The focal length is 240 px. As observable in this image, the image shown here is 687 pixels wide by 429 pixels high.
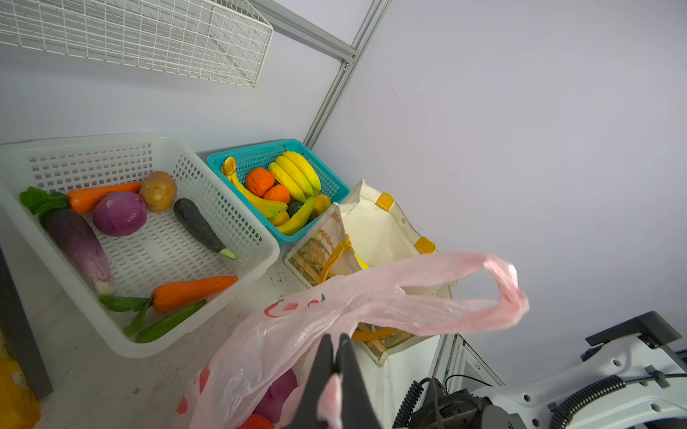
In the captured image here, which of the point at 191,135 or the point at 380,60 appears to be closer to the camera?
the point at 191,135

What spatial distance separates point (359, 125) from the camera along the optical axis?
78.2 cm

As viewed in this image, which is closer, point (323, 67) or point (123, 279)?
point (123, 279)

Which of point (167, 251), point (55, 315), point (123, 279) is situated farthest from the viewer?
point (167, 251)

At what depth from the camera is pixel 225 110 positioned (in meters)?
0.570

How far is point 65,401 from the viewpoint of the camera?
28.6cm

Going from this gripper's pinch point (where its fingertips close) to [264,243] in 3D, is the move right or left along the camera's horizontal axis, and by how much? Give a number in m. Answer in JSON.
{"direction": "left", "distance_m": 0.142}

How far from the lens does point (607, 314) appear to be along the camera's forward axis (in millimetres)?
553

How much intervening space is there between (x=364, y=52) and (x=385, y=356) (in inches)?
30.38

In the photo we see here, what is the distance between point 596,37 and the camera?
471 mm

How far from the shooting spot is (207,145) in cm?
60.0

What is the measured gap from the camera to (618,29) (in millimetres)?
455

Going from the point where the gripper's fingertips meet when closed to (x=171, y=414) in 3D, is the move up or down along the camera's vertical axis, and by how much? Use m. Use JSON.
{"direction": "down", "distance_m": 0.204}

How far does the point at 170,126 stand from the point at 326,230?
38.4cm

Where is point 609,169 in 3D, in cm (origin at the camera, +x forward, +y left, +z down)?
(50.1, -56.5, -8.0)

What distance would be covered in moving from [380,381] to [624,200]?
61.8 centimetres

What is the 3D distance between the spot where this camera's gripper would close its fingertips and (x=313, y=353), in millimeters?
121

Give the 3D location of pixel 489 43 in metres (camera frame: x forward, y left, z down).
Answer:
(0.561, -0.354, -0.364)

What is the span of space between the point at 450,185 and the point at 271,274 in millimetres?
520

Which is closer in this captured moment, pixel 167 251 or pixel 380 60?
pixel 167 251

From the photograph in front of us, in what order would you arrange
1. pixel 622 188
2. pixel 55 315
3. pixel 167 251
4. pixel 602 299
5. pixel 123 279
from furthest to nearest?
pixel 602 299 > pixel 622 188 > pixel 167 251 > pixel 123 279 > pixel 55 315

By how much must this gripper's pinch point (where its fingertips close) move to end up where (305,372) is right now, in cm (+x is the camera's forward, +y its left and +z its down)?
(10.5, 2.5, 7.3)

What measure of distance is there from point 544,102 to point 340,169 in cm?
56.0

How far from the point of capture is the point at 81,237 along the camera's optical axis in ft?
1.177

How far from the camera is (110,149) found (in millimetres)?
424

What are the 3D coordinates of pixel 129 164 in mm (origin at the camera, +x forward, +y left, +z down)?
(464, 398, -83)

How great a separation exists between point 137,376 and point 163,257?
0.581 feet
